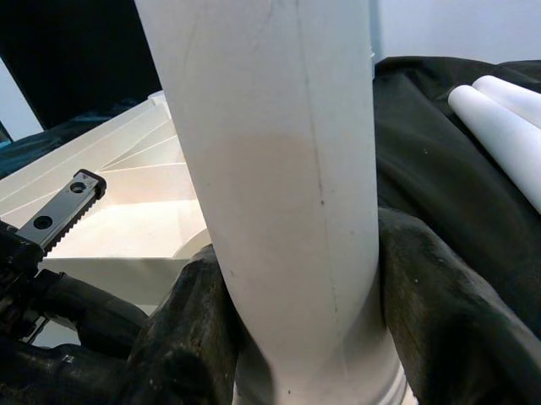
(1) Tell me how far it is between the spot at 239,288 and the spot at 308,387. Use millimetres.
Solution: 28 millimetres
(2) Tell me the distance from the viewpoint to the spot at 308,387. Use millimetres.
Solution: 72 millimetres
(3) So how far is the spot at 250,353 from the spot at 85,355 (millimetres)?
Solution: 59 millimetres
(4) Under 200 millimetres from the camera, the spot at 250,353? Yes or no?
Solution: yes
(5) Work out which of the spot at 188,304 and the spot at 408,21 is closer to the camera.
Solution: the spot at 188,304
(6) How far off is the spot at 239,288 from whoever took this picture (millimetres)?
Solution: 64 millimetres
(7) I'm checking: the spot at 85,355 further than 200 millimetres from the camera? Yes or no?
Solution: no
